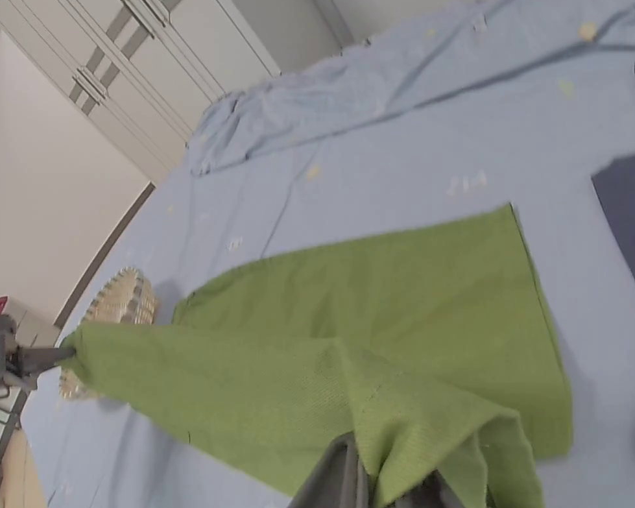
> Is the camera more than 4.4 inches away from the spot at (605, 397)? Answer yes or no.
Yes
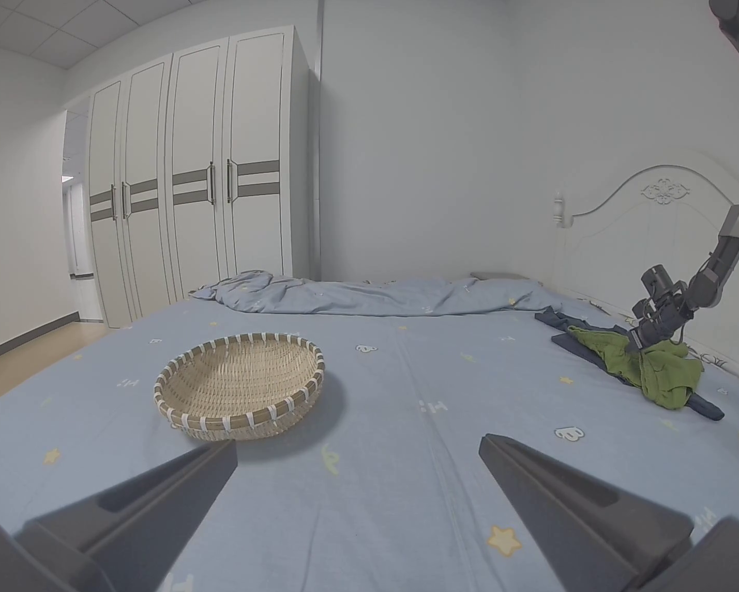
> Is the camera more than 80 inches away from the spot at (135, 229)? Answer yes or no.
No
